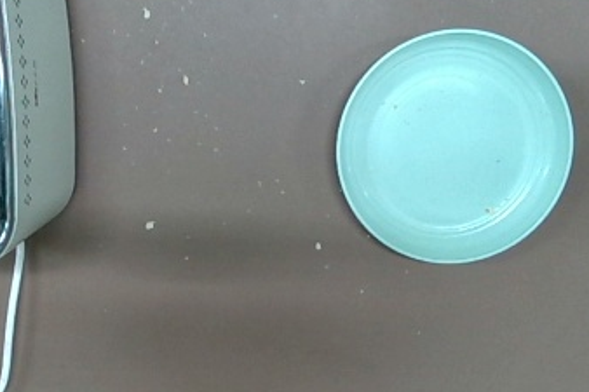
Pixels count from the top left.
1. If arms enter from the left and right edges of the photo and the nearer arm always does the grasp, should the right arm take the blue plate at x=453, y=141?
yes
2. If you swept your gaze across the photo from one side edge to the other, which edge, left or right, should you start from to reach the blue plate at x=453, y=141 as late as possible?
left
